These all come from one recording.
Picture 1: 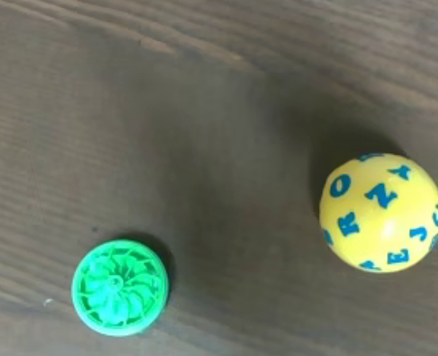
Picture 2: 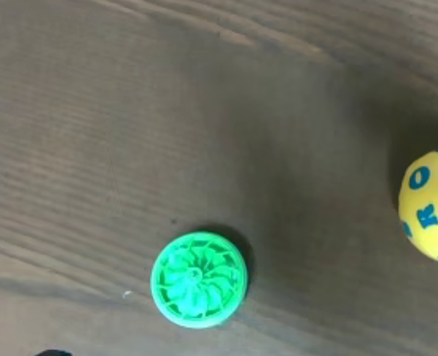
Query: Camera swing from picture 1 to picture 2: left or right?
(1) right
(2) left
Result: 2
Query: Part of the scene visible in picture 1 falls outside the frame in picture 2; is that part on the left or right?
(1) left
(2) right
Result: 2
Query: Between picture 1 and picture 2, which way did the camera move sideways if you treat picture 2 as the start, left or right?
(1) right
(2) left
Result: 1
